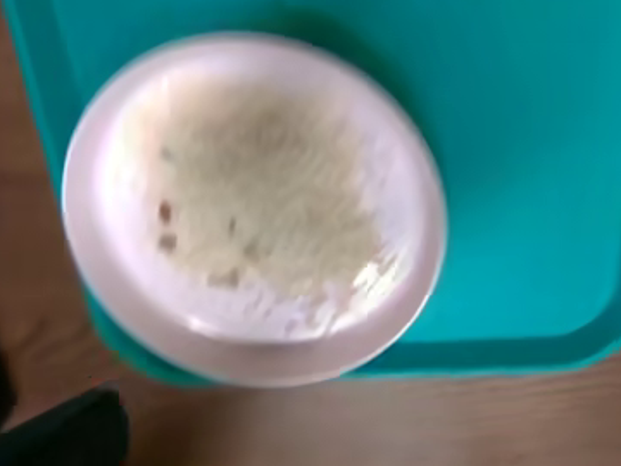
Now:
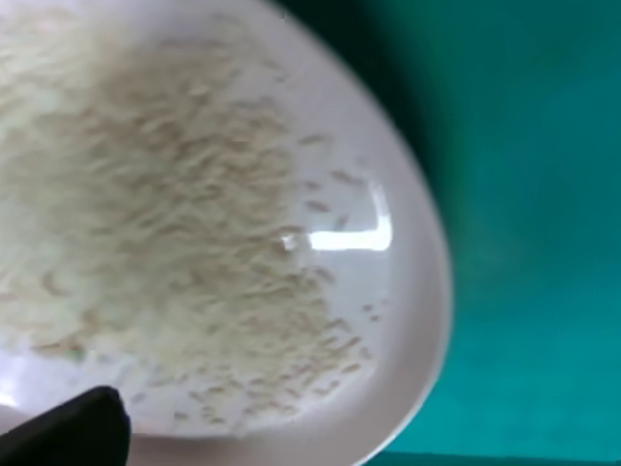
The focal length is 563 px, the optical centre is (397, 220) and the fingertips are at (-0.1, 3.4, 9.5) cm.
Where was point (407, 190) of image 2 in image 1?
[415, 155]
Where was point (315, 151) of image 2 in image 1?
[367, 144]
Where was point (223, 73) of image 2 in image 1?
[322, 108]
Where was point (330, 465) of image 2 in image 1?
[382, 340]
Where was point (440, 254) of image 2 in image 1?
[437, 191]
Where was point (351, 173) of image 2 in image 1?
[385, 154]
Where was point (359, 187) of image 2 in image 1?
[390, 160]
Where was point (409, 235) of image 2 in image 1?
[418, 183]
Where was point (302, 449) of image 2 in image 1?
[362, 336]
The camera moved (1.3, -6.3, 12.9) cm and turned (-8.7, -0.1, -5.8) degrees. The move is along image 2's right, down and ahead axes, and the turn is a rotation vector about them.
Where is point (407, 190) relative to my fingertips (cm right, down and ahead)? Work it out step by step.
Same point in image 1: (415, 155)
Lens distortion: small
With the camera's turn undone = (415, 155) rotated by (8.7, 0.1, 5.8) degrees = (428, 69)
Disparity in y = 69 − 190 = -121 px
Pixels from centre = 69 − 220 = -151 px
Depth = (focal length × move down − pixels from centre × move ahead) / disparity = (563 × (-6.3) − (-151) × 12.9) / (-121) = (-3546.9 − (-1947.9)) / (-121) = -1599 / (-121) = 13.2 cm
Right of the camera = (x − centre x) × depth / focal length = (407 − 397) × 13.2 / 563 = 0.2 cm
Down from the camera = (y − centre y) × depth / focal length = (190 − 220) × 13.2 / 563 = -0.7 cm
Offset = (right, down, depth) − fingertips = (0.2, -0.7, 13.2) − (-0.1, 3.4, 9.5) = (0.3, -4.1, 3.7) cm
Between the fingers? no
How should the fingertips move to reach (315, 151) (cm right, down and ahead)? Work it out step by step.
Same point in image 1: (367, 144)
Lens distortion: small
With the camera's turn undone = (367, 144) rotated by (8.7, 0.1, 5.8) degrees = (380, 52)
Disparity in y = 52 − 151 = -99 px
Pixels from centre = 52 − 220 = -168 px
Depth = (focal length × move down − pixels from centre × move ahead) / disparity = (563 × (-6.3) − (-168) × 12.9) / (-99) = (-3546.9 − (-2167.2)) / (-99) = -1379.7 / (-99) = 13.9 cm
Right of the camera = (x − centre x) × depth / focal length = (315 − 397) × 13.9 / 563 = -2.0 cm
Down from the camera = (y − centre y) × depth / focal length = (151 − 220) × 13.9 / 563 = -1.7 cm
Offset = (right, down, depth) − fingertips = (-2.0, -1.7, 13.9) − (-0.1, 3.4, 9.5) = (-1.9, -5.1, 4.4) cm
Between the fingers? no
